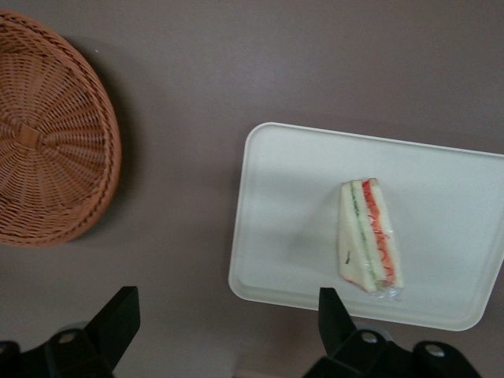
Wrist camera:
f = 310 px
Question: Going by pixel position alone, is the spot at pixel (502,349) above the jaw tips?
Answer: no

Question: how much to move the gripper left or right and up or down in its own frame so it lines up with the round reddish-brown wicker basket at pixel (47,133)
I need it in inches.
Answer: left: 10.6; up: 3.6

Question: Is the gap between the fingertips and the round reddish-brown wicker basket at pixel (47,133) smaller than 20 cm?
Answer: no

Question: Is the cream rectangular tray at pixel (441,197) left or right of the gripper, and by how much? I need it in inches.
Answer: right: 10.6

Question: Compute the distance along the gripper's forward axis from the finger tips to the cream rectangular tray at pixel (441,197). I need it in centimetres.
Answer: 25.5

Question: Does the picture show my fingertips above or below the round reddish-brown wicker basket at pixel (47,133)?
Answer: below

